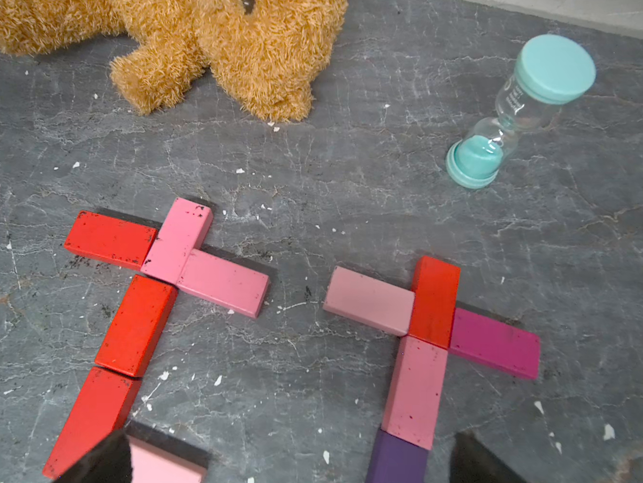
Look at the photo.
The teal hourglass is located 23.9cm from the end effector's fingertips.
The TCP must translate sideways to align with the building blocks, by 10.9cm to the left.
